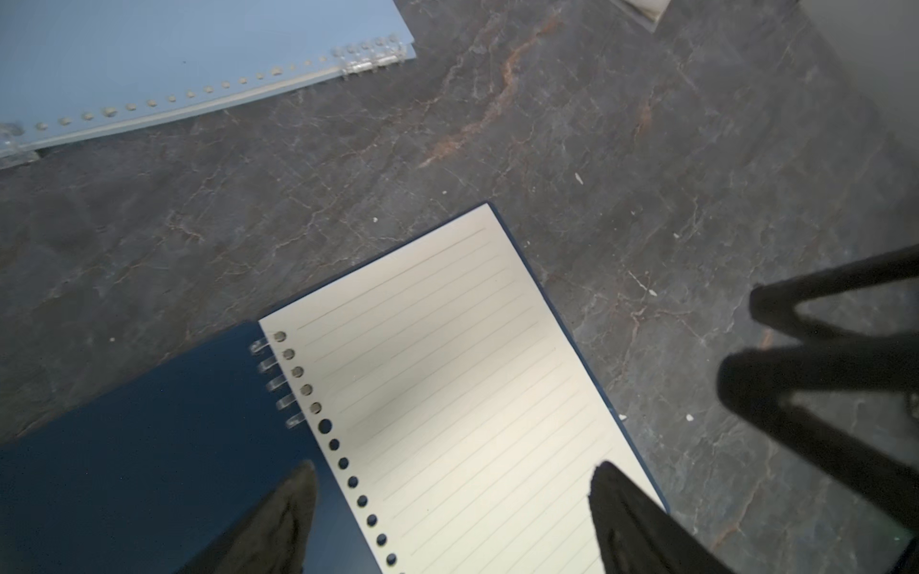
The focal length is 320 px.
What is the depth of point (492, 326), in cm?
19.2
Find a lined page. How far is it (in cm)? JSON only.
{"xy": [445, 377], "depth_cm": 18.1}
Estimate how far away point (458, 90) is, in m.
0.221
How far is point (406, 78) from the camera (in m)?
0.215
